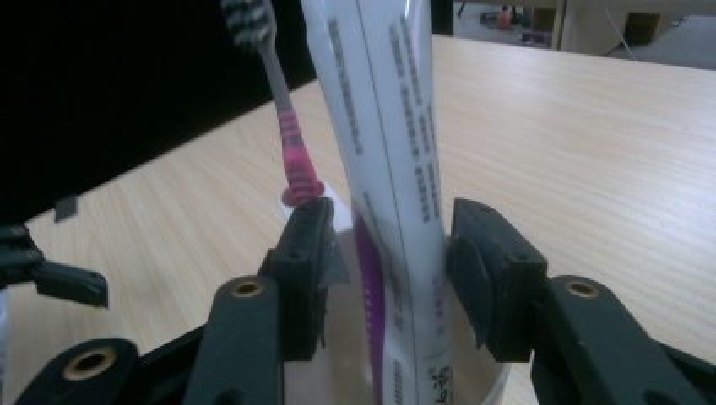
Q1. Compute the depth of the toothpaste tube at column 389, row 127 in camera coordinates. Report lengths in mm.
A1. Looks like 96 millimeters.

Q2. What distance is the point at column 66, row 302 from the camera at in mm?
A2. Roughly 274 millimeters.

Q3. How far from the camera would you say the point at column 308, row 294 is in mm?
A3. The camera is 73 millimeters from the point at column 308, row 294.

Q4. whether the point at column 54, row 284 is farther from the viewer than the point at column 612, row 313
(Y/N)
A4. Y

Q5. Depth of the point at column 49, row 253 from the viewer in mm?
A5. Around 323 millimeters.

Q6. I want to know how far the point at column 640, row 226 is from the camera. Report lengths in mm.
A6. Estimated at 224 millimeters.

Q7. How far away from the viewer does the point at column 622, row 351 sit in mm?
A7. About 54 millimeters.

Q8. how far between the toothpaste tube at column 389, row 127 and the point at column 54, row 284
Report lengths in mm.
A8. Straight line: 222 millimeters.

